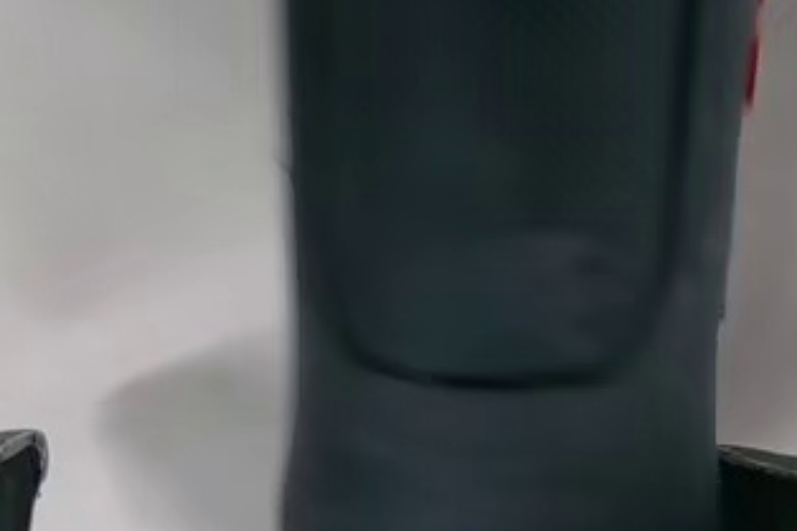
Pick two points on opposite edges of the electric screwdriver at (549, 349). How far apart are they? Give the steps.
Actual size ≈ 3.2 cm
Endpoints: (295, 349), (714, 349)
Size in the image = 714 - 295 = 419 px
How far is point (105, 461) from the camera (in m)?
0.116
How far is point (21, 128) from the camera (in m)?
0.104
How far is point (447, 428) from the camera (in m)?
0.073
